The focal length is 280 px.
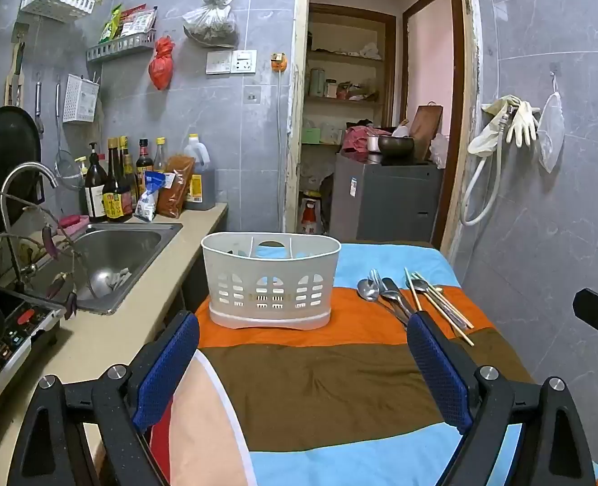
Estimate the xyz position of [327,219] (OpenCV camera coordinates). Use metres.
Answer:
(0.212, -0.175, 2.028)

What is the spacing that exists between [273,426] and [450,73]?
1.700m

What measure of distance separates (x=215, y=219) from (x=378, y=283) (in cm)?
52.1

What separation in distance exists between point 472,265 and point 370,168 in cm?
67.6

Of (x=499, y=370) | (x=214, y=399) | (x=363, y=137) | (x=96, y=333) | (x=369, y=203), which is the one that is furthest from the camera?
(x=363, y=137)

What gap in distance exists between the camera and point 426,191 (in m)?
1.393

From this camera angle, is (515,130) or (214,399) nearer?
(214,399)

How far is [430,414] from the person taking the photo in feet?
0.810

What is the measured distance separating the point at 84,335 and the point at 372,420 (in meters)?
0.421

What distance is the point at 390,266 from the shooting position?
57.8cm

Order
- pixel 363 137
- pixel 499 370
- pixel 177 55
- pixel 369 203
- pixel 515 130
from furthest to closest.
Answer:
1. pixel 363 137
2. pixel 369 203
3. pixel 177 55
4. pixel 515 130
5. pixel 499 370

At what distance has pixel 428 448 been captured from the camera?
8.13 inches

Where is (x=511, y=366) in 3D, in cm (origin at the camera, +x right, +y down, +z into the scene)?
(32.1, 18.9, 29.7)

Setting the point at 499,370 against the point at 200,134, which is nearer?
the point at 499,370

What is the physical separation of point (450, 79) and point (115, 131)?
1648 millimetres

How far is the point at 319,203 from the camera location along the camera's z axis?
6.815 ft

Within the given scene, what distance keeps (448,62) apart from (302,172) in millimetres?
1370

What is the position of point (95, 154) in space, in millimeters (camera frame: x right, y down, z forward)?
(-656, -282, 684)

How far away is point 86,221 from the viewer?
0.704m

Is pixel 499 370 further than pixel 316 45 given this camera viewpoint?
No

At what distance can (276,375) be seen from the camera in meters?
0.314

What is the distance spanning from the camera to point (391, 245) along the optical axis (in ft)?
2.090

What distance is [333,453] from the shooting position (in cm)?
21.5
